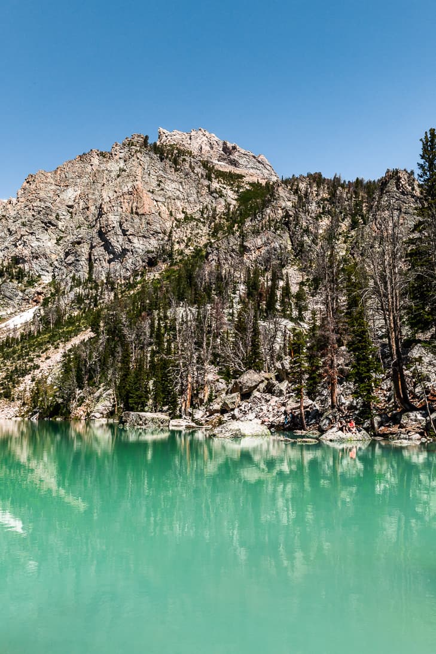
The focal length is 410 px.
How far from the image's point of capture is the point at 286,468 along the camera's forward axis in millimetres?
24312

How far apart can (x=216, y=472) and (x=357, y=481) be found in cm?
813

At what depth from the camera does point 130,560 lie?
11445 millimetres

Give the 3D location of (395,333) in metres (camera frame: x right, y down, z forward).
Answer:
(15.15, 0.56, 35.25)

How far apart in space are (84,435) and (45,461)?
65.0ft

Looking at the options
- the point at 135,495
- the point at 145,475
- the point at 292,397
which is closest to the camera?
the point at 135,495

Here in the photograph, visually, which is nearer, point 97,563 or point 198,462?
point 97,563

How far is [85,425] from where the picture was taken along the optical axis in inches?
2557

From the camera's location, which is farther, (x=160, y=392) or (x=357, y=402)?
(x=160, y=392)

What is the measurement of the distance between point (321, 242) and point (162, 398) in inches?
1309

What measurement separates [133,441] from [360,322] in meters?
25.8

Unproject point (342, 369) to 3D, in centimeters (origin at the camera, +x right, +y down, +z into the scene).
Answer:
(1437, 488, 4734)

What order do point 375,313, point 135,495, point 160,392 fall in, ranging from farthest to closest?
1. point 375,313
2. point 160,392
3. point 135,495

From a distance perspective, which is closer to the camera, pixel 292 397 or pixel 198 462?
pixel 198 462

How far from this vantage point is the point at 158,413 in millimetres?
63812

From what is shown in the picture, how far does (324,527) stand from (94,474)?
54.5 ft

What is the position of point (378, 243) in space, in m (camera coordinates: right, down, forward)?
(15.18, -7.87, 39.00)

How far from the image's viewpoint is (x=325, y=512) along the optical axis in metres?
15.5

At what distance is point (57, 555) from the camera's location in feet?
39.7

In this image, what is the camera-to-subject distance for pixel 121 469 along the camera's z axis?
2695cm

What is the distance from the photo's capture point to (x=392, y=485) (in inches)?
762

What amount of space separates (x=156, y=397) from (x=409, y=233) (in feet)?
140

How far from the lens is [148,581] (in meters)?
10.1
